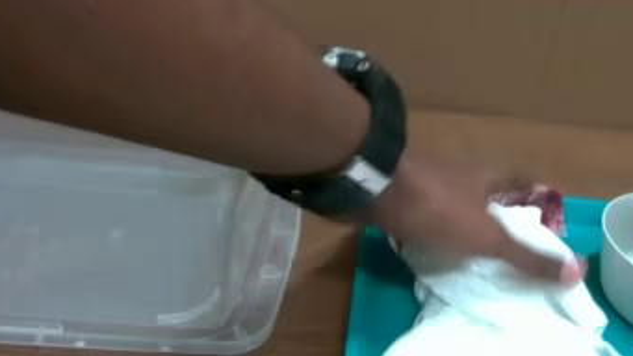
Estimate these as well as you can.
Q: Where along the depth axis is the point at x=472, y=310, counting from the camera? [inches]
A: That's 12.2 in.
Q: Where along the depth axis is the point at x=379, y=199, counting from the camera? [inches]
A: That's 10.9 in.
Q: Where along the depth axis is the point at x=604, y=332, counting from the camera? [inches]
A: That's 13.0 in.
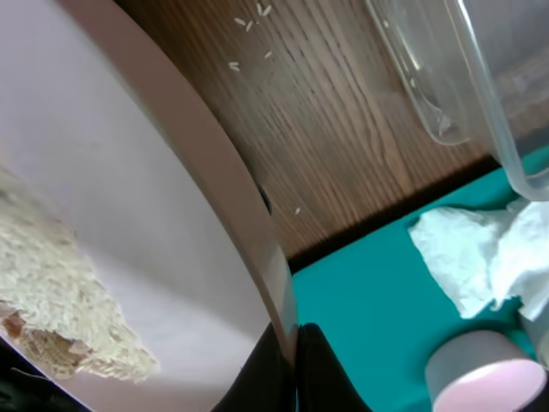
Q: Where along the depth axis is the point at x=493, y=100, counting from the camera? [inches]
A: That's 5.5 in.
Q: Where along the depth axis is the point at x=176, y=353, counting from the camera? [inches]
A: That's 5.5 in.
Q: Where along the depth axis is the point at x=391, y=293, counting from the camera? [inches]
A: That's 13.3 in.
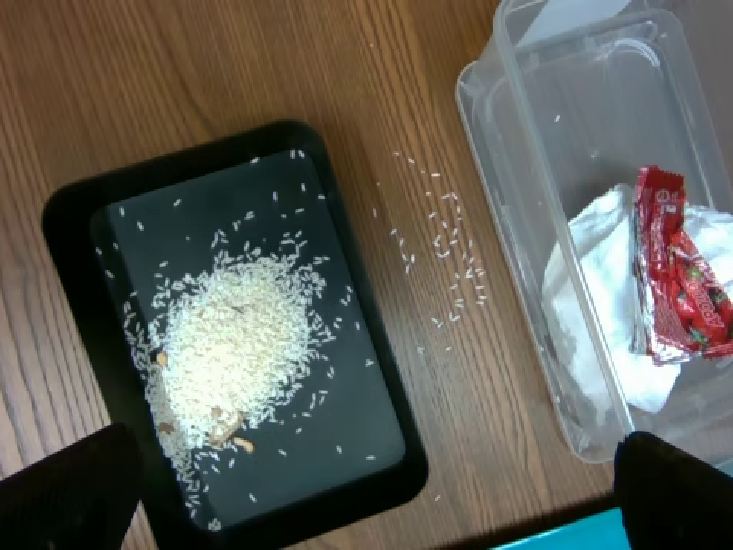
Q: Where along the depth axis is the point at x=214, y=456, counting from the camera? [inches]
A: That's 14.3 in.
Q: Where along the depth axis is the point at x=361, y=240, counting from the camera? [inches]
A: That's 14.6 in.
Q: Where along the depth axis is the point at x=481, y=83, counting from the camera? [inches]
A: That's 14.4 in.
